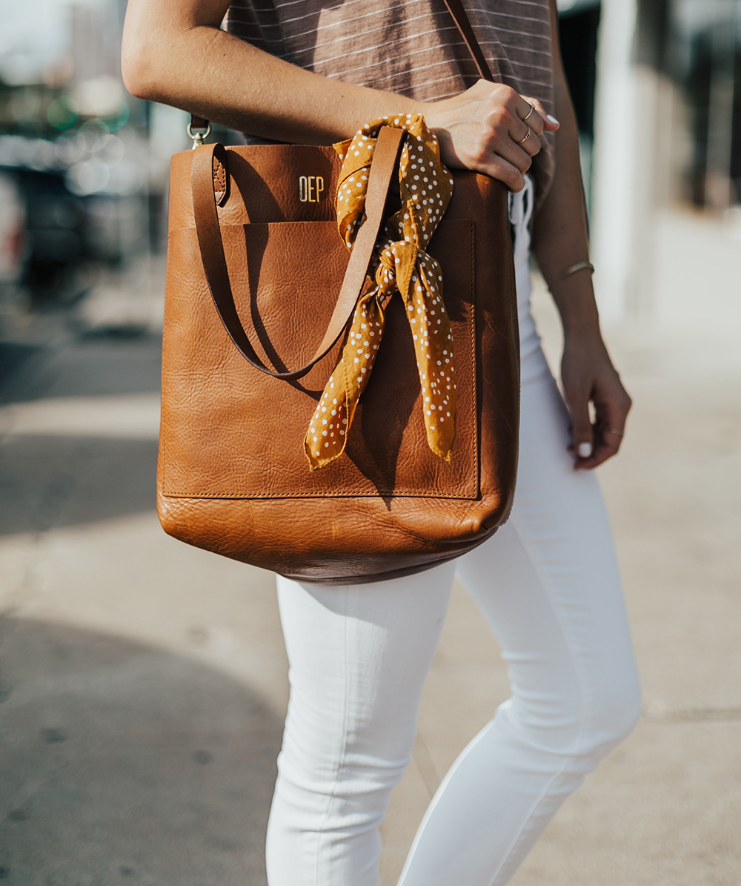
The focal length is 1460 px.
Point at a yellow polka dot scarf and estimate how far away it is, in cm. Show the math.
Pixel: (391, 279)
Edge pixels: (333, 460), (407, 114)
Size in the image = sqrt((407 - 333)**2 + (460 - 114)**2) = 354 px
Physical size ~ 28.6 cm
Distance = focal length * physical size / size in the image = 1460 * 28.6 / 354 = 118.0 cm
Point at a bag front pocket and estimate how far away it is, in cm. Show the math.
Pixel: (285, 341)
Edge pixels: (163, 352), (473, 405)
Size in the image = sqrt((473 - 163)**2 + (405 - 352)**2) = 314 px
Physical size ~ 26.2 cm
Distance = focal length * physical size / size in the image = 1460 * 26.2 / 314 = 121.8 cm
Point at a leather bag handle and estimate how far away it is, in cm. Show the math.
Pixel: (354, 264)
Edge pixels: (209, 289), (390, 184)
Size in the image = sqrt((390 - 209)**2 + (289 - 184)**2) = 209 px
Physical size ~ 16.9 cm
Distance = focal length * physical size / size in the image = 1460 * 16.9 / 209 = 118.1 cm
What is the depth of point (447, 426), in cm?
119.4
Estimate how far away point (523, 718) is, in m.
1.435
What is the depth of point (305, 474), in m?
1.219
